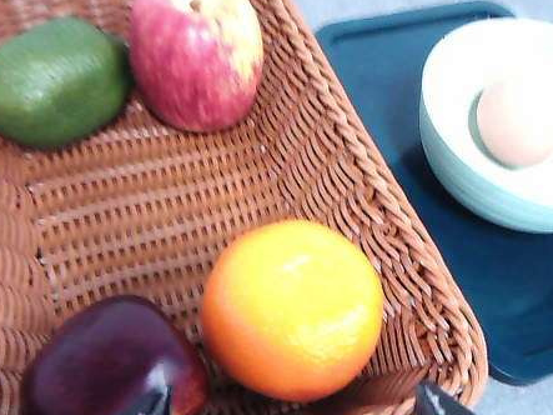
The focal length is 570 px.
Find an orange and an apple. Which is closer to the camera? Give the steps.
Orange: at (292, 310), depth ≈ 21.6 cm
Apple: at (196, 49), depth ≈ 27.6 cm
Compare the depths: 21.6 < 27.6
Closer: orange
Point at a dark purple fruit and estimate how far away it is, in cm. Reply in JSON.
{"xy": [110, 366], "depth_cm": 19.8}
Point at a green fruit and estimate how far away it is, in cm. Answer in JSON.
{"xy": [51, 80], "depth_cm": 27.5}
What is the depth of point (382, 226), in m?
0.262
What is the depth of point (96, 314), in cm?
21.0
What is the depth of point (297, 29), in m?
0.310
